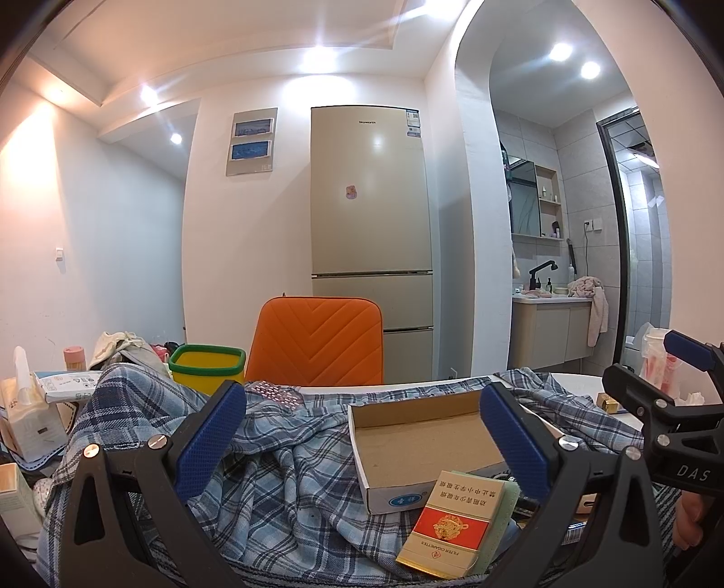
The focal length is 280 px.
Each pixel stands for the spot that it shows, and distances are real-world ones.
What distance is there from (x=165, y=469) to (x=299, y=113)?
1.997 metres

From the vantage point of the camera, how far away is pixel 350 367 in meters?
0.603

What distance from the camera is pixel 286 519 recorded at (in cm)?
19.2

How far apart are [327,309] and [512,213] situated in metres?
1.691

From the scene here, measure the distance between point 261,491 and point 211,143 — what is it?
6.600 feet

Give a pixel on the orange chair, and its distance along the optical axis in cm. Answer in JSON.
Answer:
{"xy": [317, 342], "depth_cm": 64.5}

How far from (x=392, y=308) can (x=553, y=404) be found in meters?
0.872

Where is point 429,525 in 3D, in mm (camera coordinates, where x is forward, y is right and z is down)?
(155, 52, 169)

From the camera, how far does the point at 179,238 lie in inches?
116.56

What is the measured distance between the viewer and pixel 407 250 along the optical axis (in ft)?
3.820

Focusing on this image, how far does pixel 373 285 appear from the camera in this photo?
1.162 metres

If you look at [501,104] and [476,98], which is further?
[501,104]

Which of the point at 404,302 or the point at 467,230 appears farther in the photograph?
the point at 467,230

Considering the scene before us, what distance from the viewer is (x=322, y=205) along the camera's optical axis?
111.3 cm

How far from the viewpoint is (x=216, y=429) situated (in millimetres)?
81

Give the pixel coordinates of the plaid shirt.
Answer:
[281,471]

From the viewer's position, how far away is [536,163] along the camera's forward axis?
5.563 ft

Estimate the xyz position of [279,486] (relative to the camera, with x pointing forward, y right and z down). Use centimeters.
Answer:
(25.0, -9.0, 20.5)

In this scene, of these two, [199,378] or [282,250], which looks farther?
[282,250]
